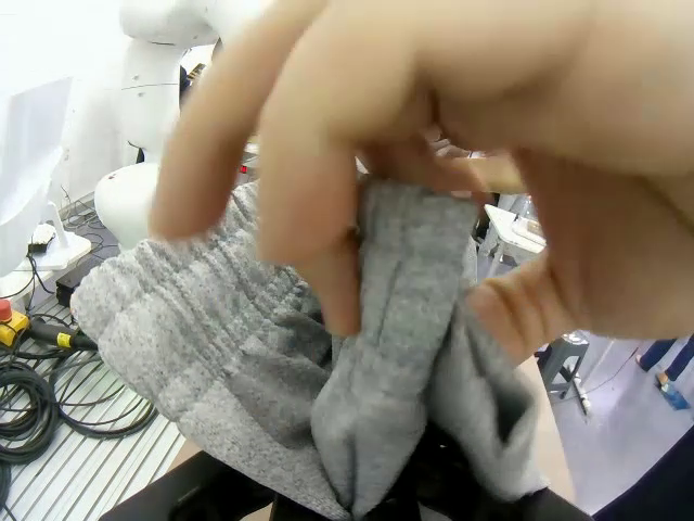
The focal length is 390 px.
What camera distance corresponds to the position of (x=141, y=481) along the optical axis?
1.639ft

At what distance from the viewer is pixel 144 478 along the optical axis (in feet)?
1.67

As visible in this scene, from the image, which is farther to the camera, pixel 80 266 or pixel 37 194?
pixel 80 266

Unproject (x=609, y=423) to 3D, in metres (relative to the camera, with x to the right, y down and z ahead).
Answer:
(1.627, 0.940, 1.910)

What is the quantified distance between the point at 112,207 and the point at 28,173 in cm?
34.2

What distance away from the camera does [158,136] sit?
63.0cm

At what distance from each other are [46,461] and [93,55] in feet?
9.66

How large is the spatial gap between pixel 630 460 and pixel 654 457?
25.5 cm

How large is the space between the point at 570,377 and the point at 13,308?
2601 millimetres

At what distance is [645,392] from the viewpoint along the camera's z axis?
2.26 m

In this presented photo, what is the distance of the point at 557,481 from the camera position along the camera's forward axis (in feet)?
1.64

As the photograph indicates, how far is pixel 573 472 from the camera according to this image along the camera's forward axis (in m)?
1.55

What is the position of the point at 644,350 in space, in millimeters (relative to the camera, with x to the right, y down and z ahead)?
(2722, 716, 2801)

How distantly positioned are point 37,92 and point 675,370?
3.83 metres

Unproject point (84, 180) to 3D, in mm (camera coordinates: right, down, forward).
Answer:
(-2127, -735, 2621)

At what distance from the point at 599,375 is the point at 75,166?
13.901 feet

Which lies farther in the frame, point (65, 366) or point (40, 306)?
point (40, 306)

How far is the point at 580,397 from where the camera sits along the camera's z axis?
82.17 inches

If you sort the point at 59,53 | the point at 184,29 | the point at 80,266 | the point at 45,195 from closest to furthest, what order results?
the point at 184,29 < the point at 45,195 < the point at 80,266 < the point at 59,53

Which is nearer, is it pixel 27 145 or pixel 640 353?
pixel 27 145

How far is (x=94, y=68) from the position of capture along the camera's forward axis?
2.26 m

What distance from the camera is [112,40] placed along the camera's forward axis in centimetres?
230.9

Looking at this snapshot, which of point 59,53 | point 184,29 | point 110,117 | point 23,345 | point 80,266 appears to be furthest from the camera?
point 110,117
